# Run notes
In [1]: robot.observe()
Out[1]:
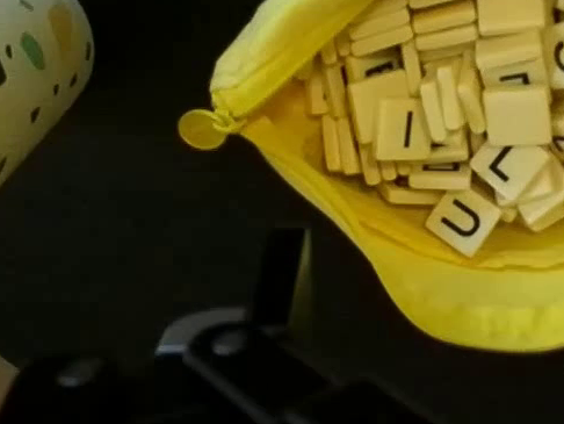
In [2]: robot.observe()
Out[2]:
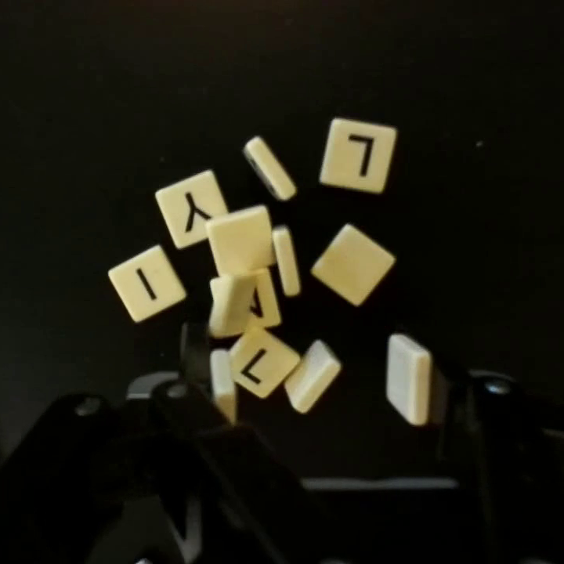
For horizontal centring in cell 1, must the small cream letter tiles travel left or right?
left
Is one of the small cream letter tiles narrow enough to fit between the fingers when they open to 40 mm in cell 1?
yep
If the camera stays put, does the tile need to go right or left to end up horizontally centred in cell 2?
right
